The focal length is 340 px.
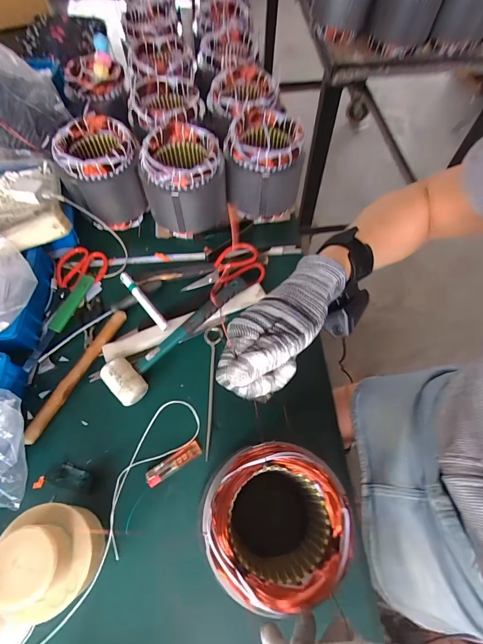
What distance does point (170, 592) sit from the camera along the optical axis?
441 mm

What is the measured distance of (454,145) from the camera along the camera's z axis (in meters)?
2.163

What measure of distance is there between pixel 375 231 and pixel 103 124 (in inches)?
21.42

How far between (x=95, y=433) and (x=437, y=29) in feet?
4.079

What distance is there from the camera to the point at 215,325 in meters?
0.610

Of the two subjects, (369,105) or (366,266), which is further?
(369,105)

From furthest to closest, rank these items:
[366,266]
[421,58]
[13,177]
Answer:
1. [421,58]
2. [13,177]
3. [366,266]

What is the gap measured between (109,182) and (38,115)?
0.630 feet

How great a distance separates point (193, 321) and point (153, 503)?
28.4 cm

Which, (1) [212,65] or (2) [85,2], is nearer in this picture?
(1) [212,65]

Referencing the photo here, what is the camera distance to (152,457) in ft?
1.682

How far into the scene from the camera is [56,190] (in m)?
0.606

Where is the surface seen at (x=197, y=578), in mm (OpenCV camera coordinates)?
(-59, 341, 447)

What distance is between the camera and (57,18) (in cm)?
91.8

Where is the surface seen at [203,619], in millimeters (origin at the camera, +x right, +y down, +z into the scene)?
(-48, 376, 425)

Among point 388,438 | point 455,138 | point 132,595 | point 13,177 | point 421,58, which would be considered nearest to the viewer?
point 132,595

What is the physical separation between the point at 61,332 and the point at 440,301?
4.627 ft

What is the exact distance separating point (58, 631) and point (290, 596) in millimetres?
324

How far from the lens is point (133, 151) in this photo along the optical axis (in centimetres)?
60.6

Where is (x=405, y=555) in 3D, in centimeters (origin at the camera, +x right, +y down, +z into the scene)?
(23.8, 34.1, 49.0)

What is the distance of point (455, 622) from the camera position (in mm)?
447

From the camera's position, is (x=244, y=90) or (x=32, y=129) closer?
(x=32, y=129)

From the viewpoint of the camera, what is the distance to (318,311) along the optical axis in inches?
10.58
